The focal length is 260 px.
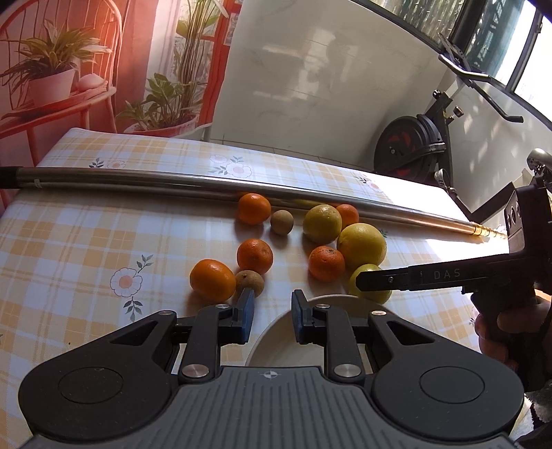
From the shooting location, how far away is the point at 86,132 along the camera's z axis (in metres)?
0.351

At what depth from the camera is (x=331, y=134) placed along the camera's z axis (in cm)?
145.2

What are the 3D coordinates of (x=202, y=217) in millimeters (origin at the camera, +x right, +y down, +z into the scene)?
(-78, -19, 287)

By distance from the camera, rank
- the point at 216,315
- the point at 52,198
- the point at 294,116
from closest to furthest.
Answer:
the point at 216,315 → the point at 52,198 → the point at 294,116

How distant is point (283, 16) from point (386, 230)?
1.157 meters

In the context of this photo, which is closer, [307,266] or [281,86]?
[307,266]

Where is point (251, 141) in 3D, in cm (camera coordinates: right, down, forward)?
(-11.3, -52.4, 141.3)

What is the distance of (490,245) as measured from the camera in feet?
1.591

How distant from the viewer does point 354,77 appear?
3.898 feet

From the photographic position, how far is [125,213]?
0.838 feet

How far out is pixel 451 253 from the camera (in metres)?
0.393

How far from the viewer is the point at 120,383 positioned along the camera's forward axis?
0.048m

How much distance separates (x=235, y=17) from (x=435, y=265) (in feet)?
3.542

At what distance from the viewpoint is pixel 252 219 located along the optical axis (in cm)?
28.5

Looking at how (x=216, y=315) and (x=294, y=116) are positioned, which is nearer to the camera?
(x=216, y=315)

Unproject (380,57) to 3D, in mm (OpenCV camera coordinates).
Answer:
(608, -973, 1092)

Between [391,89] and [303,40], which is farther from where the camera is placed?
[391,89]

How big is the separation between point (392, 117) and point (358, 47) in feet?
1.674

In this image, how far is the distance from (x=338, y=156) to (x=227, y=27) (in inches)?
41.62

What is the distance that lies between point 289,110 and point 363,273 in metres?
1.294

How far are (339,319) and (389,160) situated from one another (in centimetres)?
142.5

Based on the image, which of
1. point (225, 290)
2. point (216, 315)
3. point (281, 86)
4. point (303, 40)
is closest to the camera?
point (216, 315)

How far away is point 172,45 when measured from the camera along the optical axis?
0.642 m
